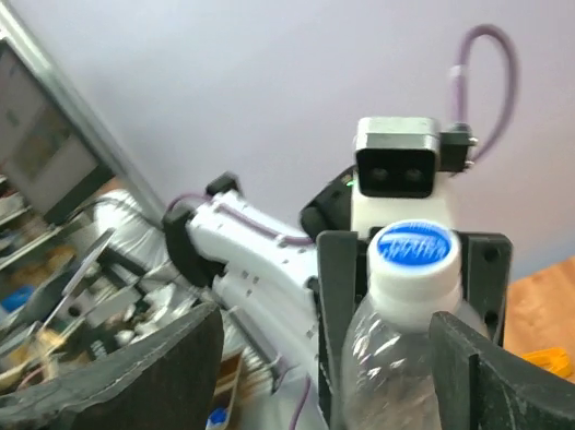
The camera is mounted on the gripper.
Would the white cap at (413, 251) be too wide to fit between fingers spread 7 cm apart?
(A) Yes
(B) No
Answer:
(B)
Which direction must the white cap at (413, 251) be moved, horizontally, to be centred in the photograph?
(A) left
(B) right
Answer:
(A)
